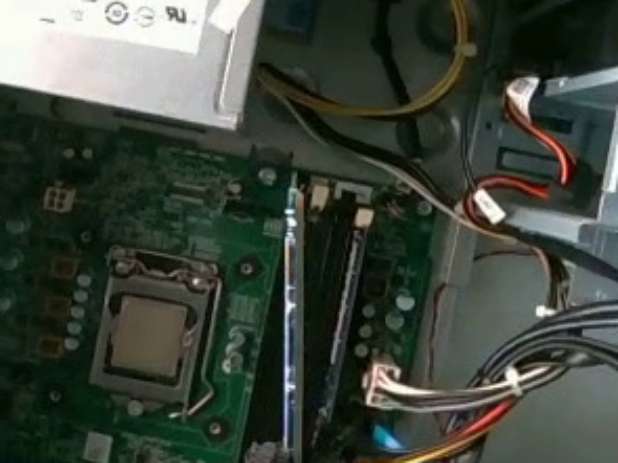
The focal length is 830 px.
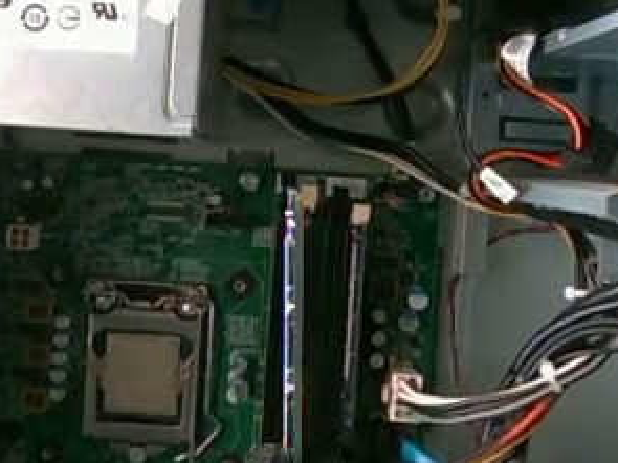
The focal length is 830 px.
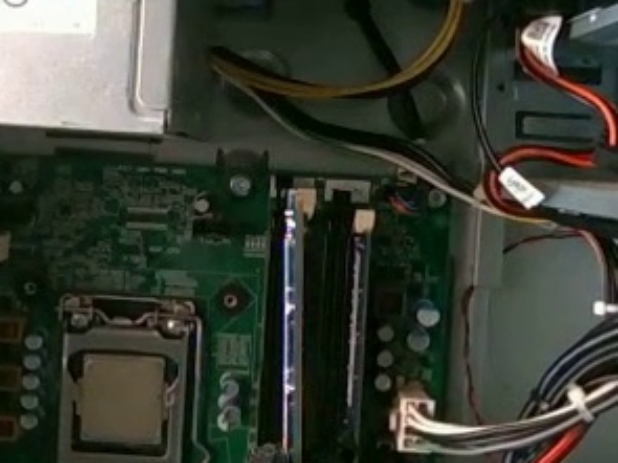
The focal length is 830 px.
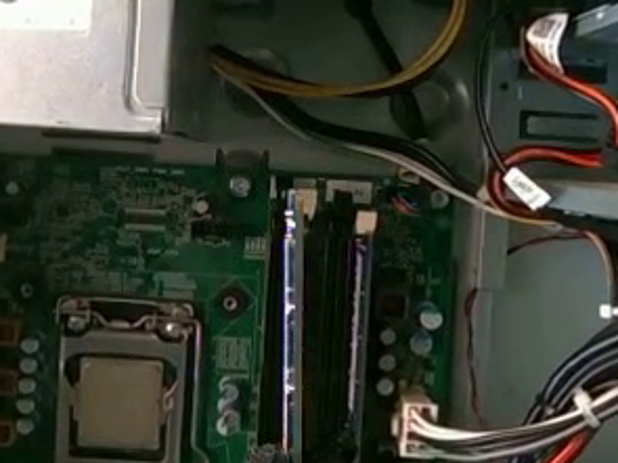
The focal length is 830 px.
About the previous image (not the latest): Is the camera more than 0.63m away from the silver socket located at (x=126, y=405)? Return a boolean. False
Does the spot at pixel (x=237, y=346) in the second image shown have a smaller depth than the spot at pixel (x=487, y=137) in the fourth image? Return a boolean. False
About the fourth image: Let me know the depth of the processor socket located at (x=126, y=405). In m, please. 0.301m.
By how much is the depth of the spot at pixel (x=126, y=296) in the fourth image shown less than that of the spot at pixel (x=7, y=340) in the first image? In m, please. 0.074m.
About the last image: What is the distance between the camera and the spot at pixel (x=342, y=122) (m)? 0.308m.
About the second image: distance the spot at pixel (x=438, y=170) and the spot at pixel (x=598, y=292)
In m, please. 0.077m.
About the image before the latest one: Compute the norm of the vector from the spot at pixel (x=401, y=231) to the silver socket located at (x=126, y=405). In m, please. 0.120m.
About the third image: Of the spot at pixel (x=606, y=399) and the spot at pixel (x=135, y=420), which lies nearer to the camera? The spot at pixel (x=606, y=399).
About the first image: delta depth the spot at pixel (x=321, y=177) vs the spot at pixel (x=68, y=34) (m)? 0.153m.
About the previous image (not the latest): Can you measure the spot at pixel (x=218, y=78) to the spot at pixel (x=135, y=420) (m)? 0.130m.
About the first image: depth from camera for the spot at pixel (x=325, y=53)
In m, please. 0.385m.
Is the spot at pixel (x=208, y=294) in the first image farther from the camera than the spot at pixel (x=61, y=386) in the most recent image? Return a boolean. True
